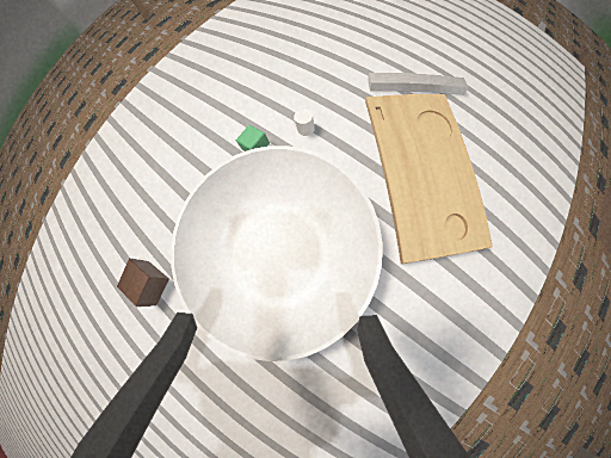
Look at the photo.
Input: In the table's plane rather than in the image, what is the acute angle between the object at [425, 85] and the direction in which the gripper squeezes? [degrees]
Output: 2 degrees
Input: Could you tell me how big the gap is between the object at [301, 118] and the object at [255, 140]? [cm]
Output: 3 centimetres
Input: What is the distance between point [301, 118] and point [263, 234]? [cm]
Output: 10 centimetres
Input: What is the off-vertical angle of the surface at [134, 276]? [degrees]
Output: 90 degrees
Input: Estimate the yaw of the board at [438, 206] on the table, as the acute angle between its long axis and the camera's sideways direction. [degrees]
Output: 84 degrees
